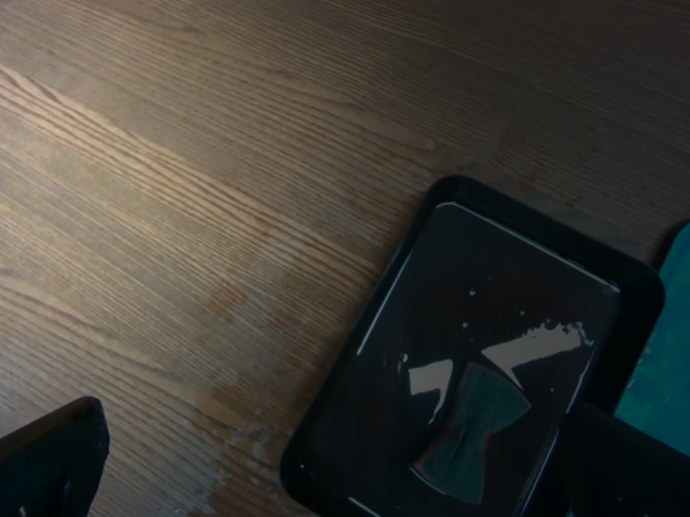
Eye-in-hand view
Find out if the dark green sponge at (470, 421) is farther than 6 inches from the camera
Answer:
yep
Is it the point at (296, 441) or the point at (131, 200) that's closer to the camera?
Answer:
the point at (296, 441)
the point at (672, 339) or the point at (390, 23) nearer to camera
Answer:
the point at (672, 339)
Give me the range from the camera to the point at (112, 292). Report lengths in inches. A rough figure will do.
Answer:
roughly 16 inches
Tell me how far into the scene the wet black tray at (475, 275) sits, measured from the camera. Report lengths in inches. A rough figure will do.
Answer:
roughly 15 inches
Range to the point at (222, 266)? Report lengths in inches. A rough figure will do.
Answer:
roughly 16 inches
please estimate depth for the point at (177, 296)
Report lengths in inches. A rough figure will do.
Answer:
roughly 16 inches
